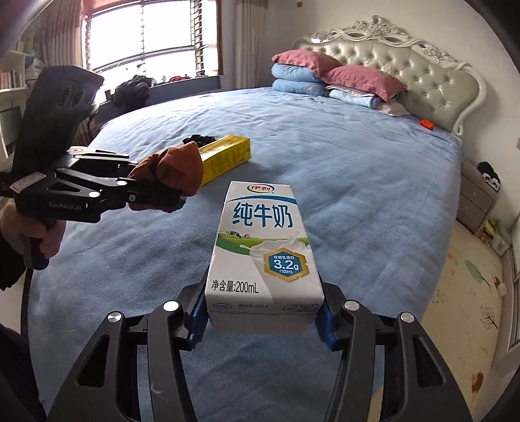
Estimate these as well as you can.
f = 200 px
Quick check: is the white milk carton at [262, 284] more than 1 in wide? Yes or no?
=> yes
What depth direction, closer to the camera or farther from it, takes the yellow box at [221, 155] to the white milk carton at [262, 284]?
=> closer
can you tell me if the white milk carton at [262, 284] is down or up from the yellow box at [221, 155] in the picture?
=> down
